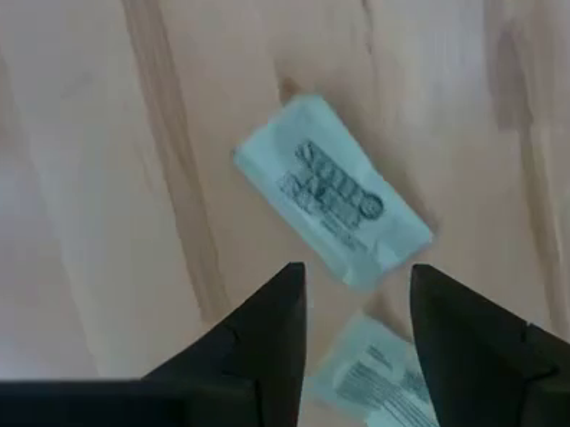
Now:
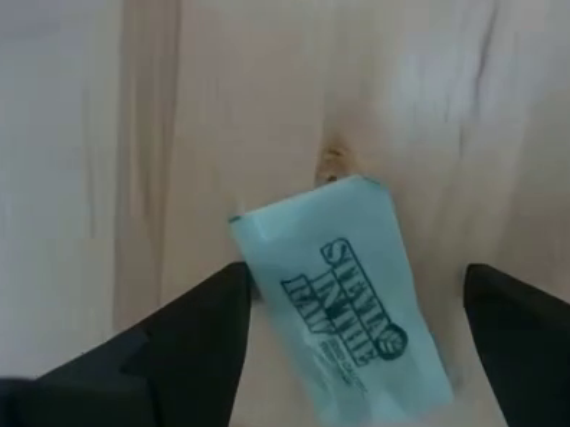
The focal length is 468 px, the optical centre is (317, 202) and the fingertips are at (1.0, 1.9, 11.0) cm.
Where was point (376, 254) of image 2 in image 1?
[339, 145]
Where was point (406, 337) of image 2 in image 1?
[381, 200]
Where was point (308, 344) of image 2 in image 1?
[312, 224]
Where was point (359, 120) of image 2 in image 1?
[296, 58]
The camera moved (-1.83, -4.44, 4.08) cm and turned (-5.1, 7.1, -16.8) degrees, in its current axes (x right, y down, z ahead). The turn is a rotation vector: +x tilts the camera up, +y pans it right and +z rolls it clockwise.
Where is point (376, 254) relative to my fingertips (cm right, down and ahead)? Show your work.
Same point in image 1: (339, 145)
Lens distortion: small
With the camera's turn undone = (339, 145) rotated by (5.1, -7.1, 16.8) degrees = (304, 103)
Shift in y = 103 − 254 = -151 px
Pixels from centre = 103 − 202 = -99 px
Depth = (focal length × move down − pixels from centre × move ahead) ÷ shift = (468 × (-4.44) − (-99) × 4.08) ÷ (-151) = (-2077.92 − (-403.92)) ÷ (-151) = -1674 ÷ (-151) = 11.1 cm
Right of the camera = (x − centre x) × depth ÷ focal length = (376 − 317) × 11.1 ÷ 468 = 1.4 cm
Down from the camera = (y − centre y) × depth ÷ focal length = (254 − 202) × 11.1 ÷ 468 = 1.2 cm
From the fingertips = (right, down, depth) − fingertips = (1.4, 1.2, 11.1) − (1.0, 1.9, 11.0) = (0.4, -0.7, 0.1) cm
Between the fingers? yes
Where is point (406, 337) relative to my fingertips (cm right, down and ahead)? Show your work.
Same point in image 1: (381, 200)
Lens distortion: small
With the camera's turn undone = (381, 200) rotated by (5.1, -7.1, 16.8) degrees = (327, 169)
Shift in y = 169 − 337 = -168 px
Pixels from centre = 169 − 202 = -33 px
Depth = (focal length × move down − pixels from centre × move ahead) ÷ shift = (468 × (-4.44) − (-33) × 4.08) ÷ (-168) = (-2077.92 − (-134.64)) ÷ (-168) = -1943.28 ÷ (-168) = 11.6 cm
Right of the camera = (x − centre x) × depth ÷ focal length = (406 − 317) × 11.6 ÷ 468 = 2.2 cm
Down from the camera = (y − centre y) × depth ÷ focal length = (337 − 202) × 11.6 ÷ 468 = 3.3 cm
From the fingertips = (right, down, depth) − fingertips = (2.2, 3.3, 11.6) − (1.0, 1.9, 11.0) = (1.2, 1.4, 0.6) cm
Between the fingers? maybe
